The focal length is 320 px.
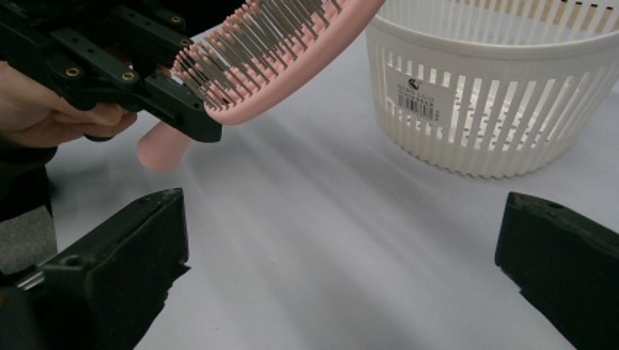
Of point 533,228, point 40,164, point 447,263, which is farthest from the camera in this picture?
point 40,164

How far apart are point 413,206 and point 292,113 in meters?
0.154

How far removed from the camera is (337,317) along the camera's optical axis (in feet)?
0.597

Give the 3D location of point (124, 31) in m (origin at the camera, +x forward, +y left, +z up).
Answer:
(0.178, 0.104, 0.081)

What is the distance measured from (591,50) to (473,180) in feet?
0.331

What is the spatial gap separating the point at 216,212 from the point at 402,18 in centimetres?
22.2

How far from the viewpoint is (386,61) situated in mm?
205

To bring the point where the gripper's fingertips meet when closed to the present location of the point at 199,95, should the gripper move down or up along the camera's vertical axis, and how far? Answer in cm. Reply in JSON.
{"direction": "up", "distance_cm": 4.2}

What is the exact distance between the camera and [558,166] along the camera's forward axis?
0.709 feet

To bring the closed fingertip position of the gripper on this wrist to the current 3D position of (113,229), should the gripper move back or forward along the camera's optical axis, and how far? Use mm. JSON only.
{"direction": "back", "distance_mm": 53}

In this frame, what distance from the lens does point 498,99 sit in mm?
167

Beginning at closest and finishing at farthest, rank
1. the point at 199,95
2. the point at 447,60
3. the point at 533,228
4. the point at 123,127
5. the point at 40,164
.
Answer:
the point at 533,228, the point at 199,95, the point at 447,60, the point at 123,127, the point at 40,164

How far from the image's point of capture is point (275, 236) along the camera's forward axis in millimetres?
225

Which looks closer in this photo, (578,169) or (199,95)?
(199,95)

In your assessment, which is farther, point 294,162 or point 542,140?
point 294,162

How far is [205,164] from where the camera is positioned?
291 millimetres

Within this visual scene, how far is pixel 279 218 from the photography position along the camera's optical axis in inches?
9.27

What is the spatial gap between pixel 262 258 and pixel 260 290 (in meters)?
0.022

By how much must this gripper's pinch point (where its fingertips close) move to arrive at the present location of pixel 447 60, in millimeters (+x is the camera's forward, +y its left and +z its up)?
(53, -64, 66)

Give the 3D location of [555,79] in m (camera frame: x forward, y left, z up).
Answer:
(0.154, -0.121, 0.047)

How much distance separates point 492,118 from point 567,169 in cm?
8.5

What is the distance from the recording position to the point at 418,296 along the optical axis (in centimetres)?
18.0

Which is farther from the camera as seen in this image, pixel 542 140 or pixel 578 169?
pixel 578 169

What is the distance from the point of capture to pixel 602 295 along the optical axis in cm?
6.2

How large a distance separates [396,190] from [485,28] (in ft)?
0.477

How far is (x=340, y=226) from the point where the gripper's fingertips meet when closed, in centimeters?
11.2

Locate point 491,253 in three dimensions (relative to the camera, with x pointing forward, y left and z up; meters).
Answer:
(0.187, -0.108, -0.047)
